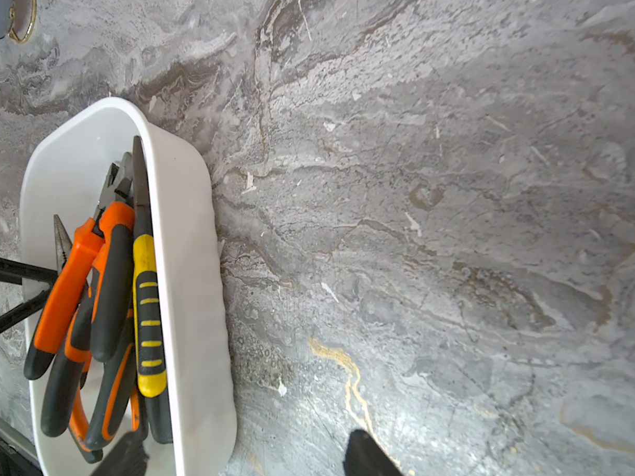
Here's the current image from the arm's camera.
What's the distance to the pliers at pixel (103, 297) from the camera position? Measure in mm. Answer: Depth: 177 millimetres.
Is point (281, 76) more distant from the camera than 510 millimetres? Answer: no
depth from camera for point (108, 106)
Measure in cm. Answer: Around 19.9 centimetres.
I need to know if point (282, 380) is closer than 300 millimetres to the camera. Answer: yes
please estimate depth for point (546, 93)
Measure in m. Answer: 0.167 metres or so.
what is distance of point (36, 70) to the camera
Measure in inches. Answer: Somewhere near 13.9 inches.
